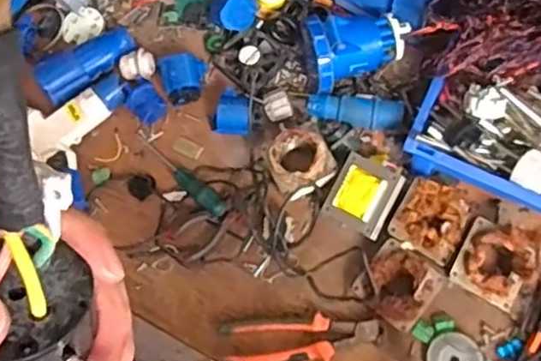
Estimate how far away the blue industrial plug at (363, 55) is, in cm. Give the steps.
Edges: (303, 29), (411, 29)
Physical size ~ 14.7 cm
Size in pixels = 411 - 303 = 108 px
Focal length ~ 650 px
Distance from the camera = focal length * physical size / size in pixels = 650 * 14.7 / 108 = 88.5 cm
